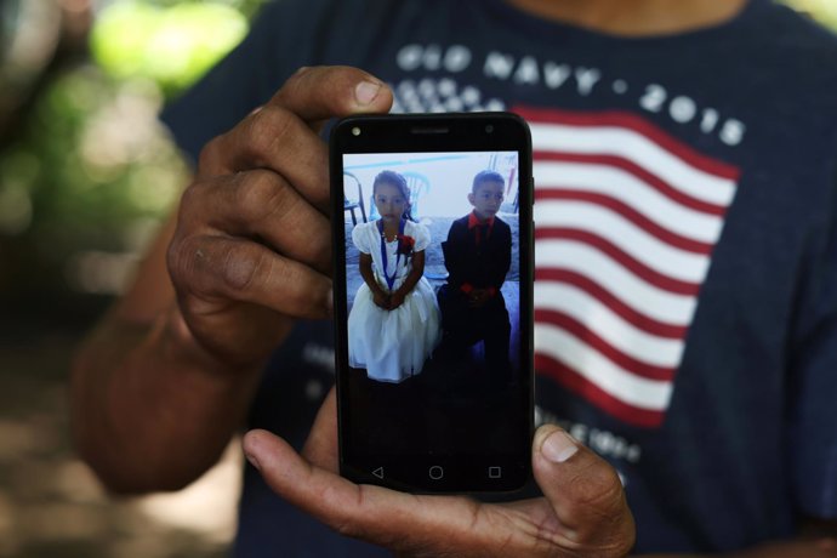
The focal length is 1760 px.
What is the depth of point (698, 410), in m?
0.76
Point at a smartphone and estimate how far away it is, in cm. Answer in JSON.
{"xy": [432, 299], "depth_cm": 65.8}
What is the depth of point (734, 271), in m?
0.75
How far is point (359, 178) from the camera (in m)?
0.65
